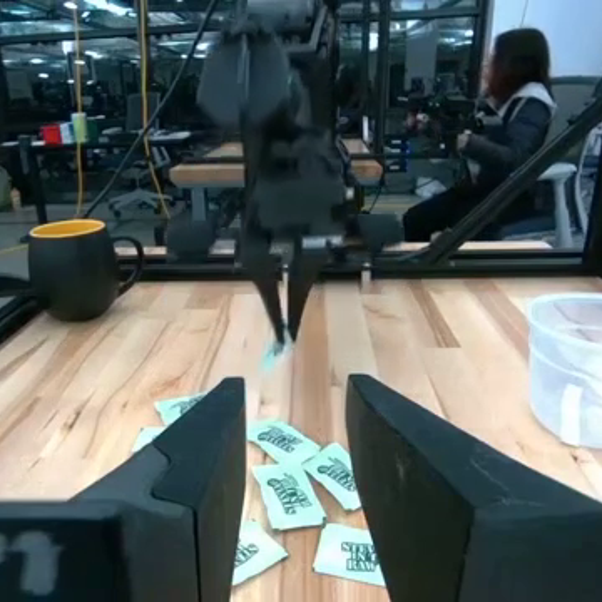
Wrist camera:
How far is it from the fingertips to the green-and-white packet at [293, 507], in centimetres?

25.3 cm

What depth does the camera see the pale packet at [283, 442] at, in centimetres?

40.4 cm

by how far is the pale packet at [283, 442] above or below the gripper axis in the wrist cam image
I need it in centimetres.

17.7 cm down

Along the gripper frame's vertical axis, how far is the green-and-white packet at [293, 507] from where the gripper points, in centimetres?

17.8 cm down

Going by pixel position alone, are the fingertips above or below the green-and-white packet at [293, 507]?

above

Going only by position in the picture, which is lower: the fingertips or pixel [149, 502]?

pixel [149, 502]

